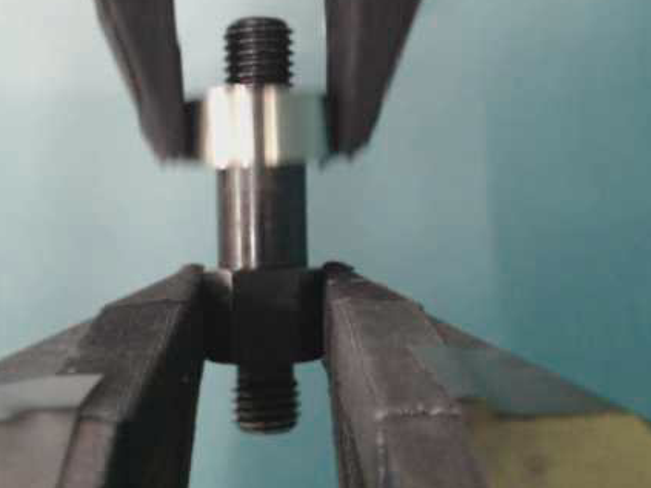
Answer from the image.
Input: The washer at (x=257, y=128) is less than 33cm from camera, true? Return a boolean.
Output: true
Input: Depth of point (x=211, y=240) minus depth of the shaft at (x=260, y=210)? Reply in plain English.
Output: 11.4cm more distance.
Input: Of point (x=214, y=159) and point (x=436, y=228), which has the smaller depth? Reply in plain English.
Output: The closer one is point (x=214, y=159).
